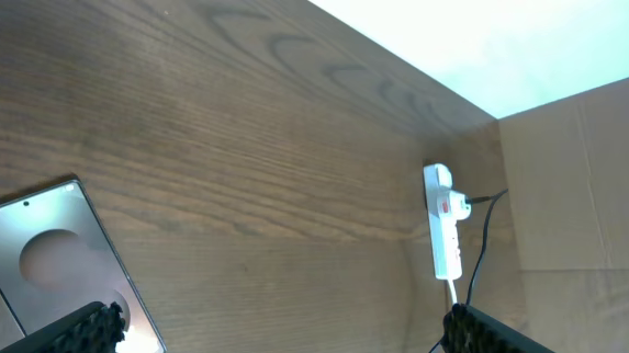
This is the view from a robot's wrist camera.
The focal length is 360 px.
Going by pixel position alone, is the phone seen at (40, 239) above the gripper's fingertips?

Yes.

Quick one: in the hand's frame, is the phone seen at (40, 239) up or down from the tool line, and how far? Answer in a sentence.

The up/down offset of the phone seen at (40, 239) from the tool axis, in the gripper frame, is 0.068 m down.

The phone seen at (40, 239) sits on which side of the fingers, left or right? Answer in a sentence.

To bring the tool in line with the phone seen at (40, 239), nudge it left.

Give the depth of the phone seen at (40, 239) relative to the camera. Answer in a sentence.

Looking through the camera, the phone seen at (40, 239) is about 0.257 m away.

